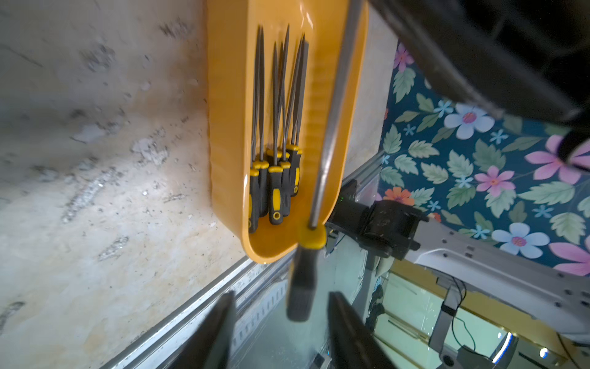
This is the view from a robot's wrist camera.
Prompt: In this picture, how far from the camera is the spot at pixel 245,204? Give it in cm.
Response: roughly 14.7 centimetres

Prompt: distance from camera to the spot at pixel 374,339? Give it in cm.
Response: roughly 6.5 centimetres

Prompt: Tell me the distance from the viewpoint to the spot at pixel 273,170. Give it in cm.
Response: roughly 22.9 centimetres

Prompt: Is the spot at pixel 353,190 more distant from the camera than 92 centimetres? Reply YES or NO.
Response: NO

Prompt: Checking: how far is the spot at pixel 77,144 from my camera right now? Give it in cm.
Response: roughly 12.2 centimetres

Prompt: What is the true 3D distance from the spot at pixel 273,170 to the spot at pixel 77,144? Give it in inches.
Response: roughly 6.1 inches

